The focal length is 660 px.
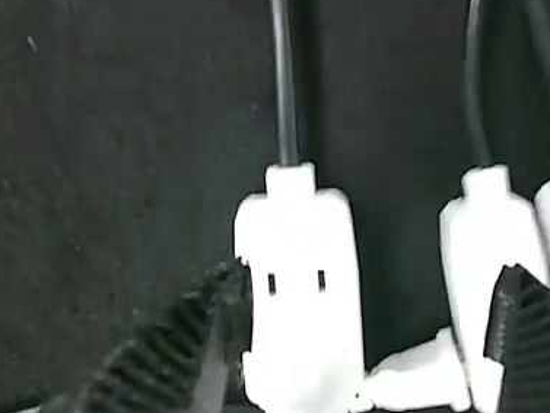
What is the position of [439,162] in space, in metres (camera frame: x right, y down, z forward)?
(0.043, -0.011, 0.171)

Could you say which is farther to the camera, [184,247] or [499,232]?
[184,247]

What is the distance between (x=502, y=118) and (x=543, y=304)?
7.3 centimetres

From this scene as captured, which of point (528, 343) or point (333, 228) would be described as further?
point (333, 228)

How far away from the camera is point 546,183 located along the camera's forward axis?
0.571ft

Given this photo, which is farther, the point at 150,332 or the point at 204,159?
the point at 204,159

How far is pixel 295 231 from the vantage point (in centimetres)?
15.3

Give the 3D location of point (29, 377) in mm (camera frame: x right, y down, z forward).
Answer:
(-64, 45, 180)

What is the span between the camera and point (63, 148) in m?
0.170

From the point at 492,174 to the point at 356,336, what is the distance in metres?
0.049

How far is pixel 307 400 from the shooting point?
0.492 feet

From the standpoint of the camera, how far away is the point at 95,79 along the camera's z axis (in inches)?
6.58

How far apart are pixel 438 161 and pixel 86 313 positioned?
0.100m

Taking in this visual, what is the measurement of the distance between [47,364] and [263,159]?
3.07 inches

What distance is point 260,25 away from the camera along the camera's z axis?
16.5 cm

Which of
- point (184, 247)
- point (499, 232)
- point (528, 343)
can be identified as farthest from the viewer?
point (184, 247)

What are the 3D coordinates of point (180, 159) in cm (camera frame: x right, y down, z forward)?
(-2.4, -1.2, 17.0)

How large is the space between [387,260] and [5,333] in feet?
0.333

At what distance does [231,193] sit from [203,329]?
66mm

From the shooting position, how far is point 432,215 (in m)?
0.173

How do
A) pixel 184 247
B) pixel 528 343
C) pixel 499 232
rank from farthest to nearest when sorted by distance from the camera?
pixel 184 247 → pixel 499 232 → pixel 528 343

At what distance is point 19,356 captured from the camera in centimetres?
17.9

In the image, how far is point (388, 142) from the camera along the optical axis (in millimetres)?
170
